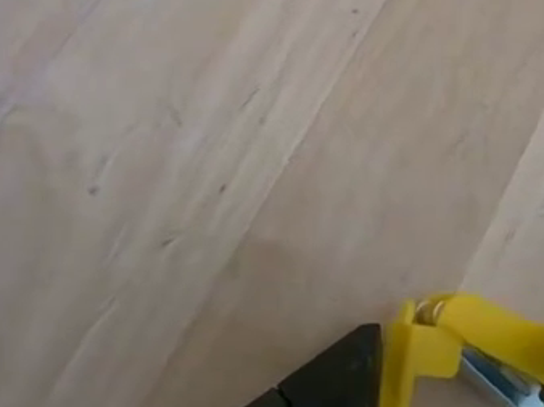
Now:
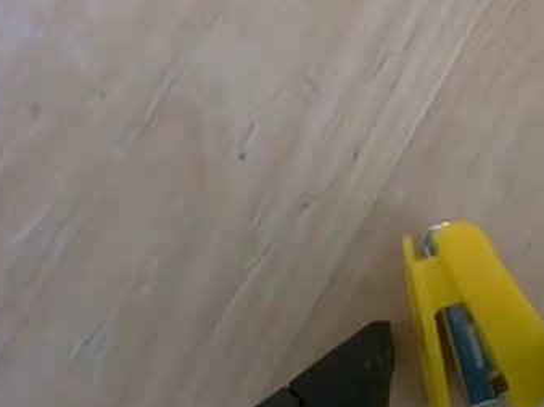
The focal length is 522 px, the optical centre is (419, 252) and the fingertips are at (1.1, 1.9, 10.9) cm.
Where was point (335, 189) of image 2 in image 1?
[200, 224]
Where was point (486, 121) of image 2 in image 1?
[360, 156]
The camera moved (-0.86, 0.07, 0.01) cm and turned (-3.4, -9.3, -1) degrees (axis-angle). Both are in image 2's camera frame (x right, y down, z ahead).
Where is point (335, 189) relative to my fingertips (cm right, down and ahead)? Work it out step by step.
Same point in image 1: (200, 224)
Lens distortion: small
With the camera's turn undone = (200, 224) rotated by (3.4, 9.3, 1) degrees = (294, 192)
Shift in x = 294 - 335 = -41 px
Pixels from centre = 294 - 419 = -125 px
Depth = (focal length * move right - pixels from centre * move ahead) / shift = (522 * (-0.86) - (-125) * 0.01) / (-41) = (-448.92 - (-1.25)) / (-41) = -447.67 / (-41) = 10.9 cm
Right of the camera = (x - centre x) * depth / focal length = (335 - 419) * 10.9 / 522 = -1.8 cm
Down from the camera = (y - centre y) * depth / focal length = (189 - 252) * 10.9 / 522 = -1.3 cm
Offset = (right, down, depth) - fingertips = (-1.8, -1.3, 10.9) - (1.1, 1.9, 10.9) = (-2.9, -3.2, 0.0) cm
Between the fingers? no
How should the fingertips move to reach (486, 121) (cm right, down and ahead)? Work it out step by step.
Same point in image 1: (360, 156)
Lens distortion: small
With the camera's turn undone = (360, 156) rotated by (3.4, 9.3, 1) degrees = (447, 124)
Shift in x = 447 - 486 = -39 px
Pixels from centre = 447 - 419 = 28 px
Depth = (focal length * move right - pixels from centre * move ahead) / shift = (522 * (-0.86) - 28 * 0.01) / (-39) = (-448.92 - 0.28) / (-39) = -449.2 / (-39) = 11.5 cm
Right of the camera = (x - centre x) * depth / focal length = (486 - 419) * 11.5 / 522 = 1.5 cm
Down from the camera = (y - centre y) * depth / focal length = (121 - 252) * 11.5 / 522 = -2.9 cm
Offset = (right, down, depth) - fingertips = (1.5, -2.9, 11.5) - (1.1, 1.9, 10.9) = (0.4, -4.8, 0.6) cm
Between the fingers? no
